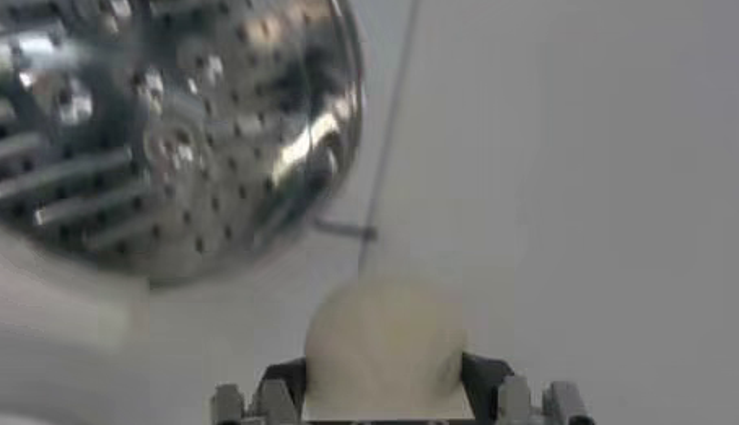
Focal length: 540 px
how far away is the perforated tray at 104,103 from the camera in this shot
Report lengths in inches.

14.5 inches

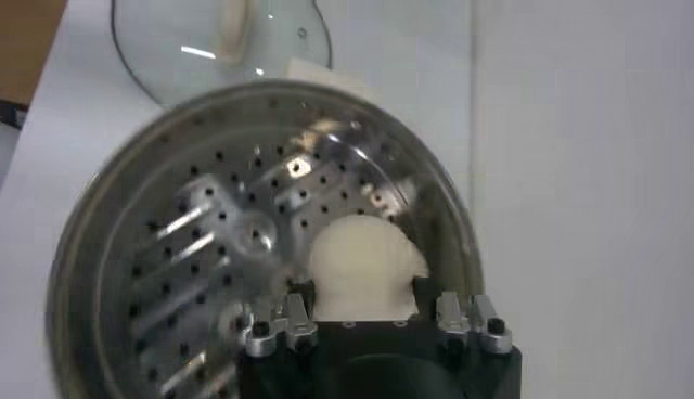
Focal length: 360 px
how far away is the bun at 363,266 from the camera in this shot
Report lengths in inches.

9.3 inches

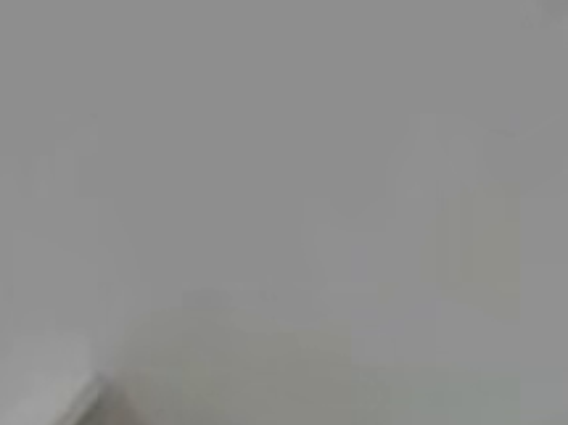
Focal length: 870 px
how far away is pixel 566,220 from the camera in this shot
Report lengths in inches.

26.9 inches

